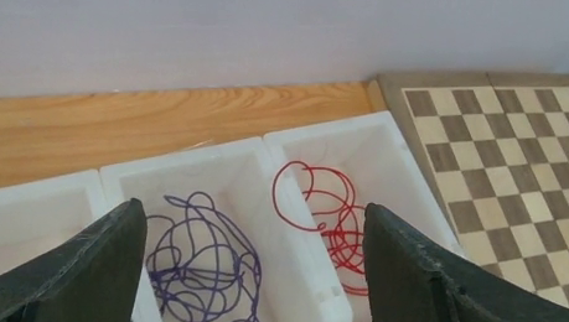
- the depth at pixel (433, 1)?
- Approximately 0.475 m.
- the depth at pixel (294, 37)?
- Approximately 0.465 m.
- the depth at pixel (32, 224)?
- Approximately 0.355 m.
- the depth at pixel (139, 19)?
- Approximately 0.388 m.
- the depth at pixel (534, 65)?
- Approximately 0.651 m.
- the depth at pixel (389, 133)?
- Approximately 0.445 m.
